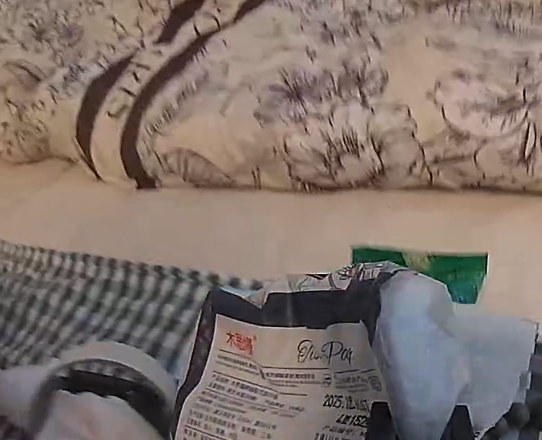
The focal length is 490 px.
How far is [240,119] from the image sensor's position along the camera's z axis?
0.405m

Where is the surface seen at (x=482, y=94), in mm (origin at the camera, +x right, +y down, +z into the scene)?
(134, -87, 300)

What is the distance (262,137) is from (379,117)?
98mm

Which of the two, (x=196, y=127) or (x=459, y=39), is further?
(x=196, y=127)

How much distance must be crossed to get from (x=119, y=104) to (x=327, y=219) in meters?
0.302

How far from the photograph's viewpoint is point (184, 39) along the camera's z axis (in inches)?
22.93

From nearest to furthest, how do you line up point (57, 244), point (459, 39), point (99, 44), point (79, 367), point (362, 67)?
1. point (79, 367)
2. point (459, 39)
3. point (362, 67)
4. point (57, 244)
5. point (99, 44)

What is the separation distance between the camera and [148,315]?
1.095ft

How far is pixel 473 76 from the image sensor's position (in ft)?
1.020

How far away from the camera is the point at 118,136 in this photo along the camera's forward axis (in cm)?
51.2

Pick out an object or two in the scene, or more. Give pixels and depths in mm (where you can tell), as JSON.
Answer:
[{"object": "green packet", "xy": [427, 266]}, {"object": "heaped floral duvet", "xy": [499, 34], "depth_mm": 346}, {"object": "navy-edged tissue pack", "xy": [291, 410], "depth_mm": 147}]

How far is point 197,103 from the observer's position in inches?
17.73

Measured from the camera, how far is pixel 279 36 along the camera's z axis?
506mm

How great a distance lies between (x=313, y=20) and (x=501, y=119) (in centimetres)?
30.7

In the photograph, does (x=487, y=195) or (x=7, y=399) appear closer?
(x=7, y=399)

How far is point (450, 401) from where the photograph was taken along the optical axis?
0.329ft

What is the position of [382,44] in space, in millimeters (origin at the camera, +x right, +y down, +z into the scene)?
(88, -154, 405)

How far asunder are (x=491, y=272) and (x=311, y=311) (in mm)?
161
